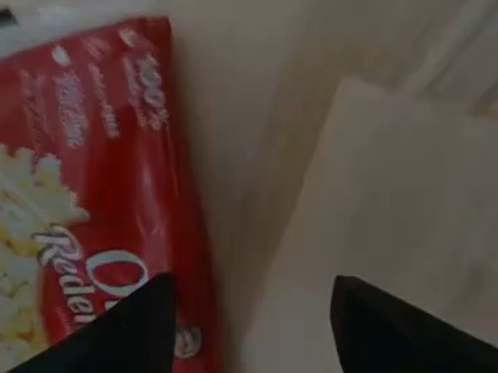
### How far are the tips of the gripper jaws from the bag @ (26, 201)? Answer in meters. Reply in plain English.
About 0.065 metres.

